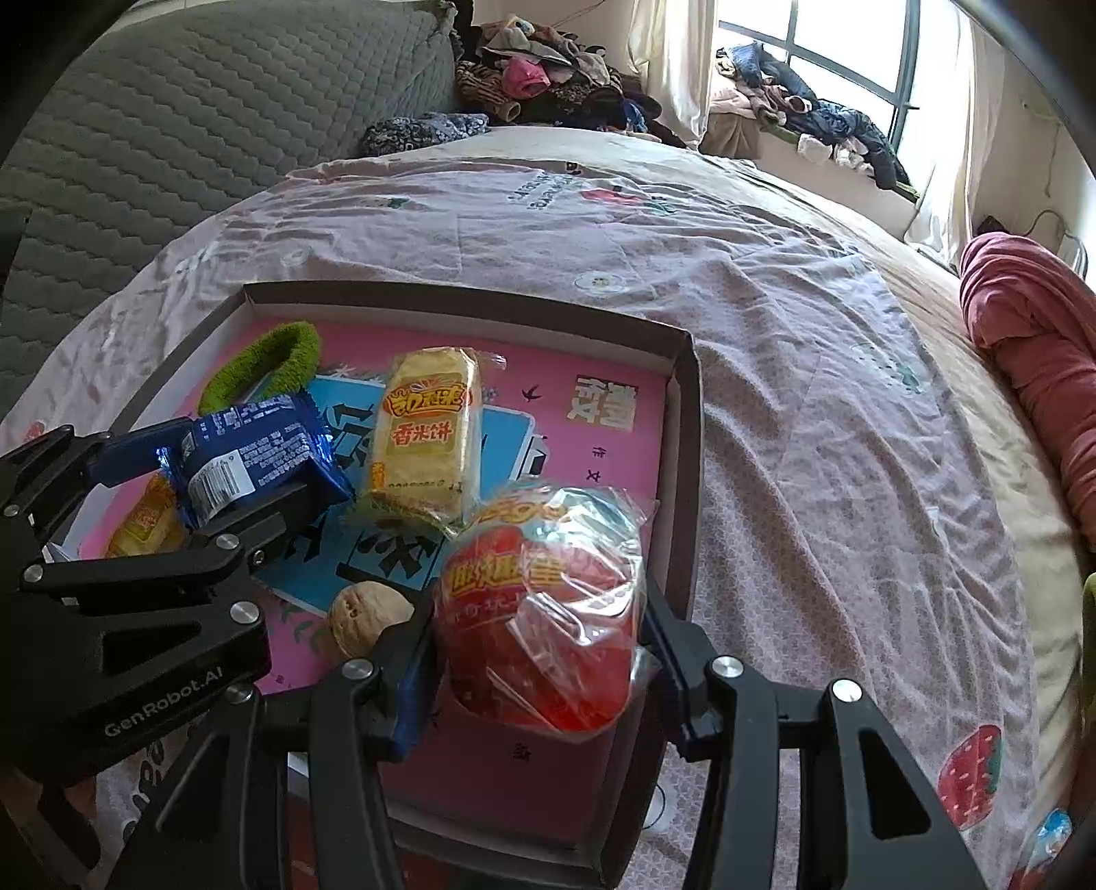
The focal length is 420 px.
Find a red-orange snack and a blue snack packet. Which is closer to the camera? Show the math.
Red-orange snack: pixel (538, 598), depth ~ 7.8 cm
Blue snack packet: pixel (238, 452), depth ~ 12.5 cm
Depths: 7.8 < 12.5
Closer: red-orange snack
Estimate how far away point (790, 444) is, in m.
0.19
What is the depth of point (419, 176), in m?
0.45
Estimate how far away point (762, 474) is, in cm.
17.4
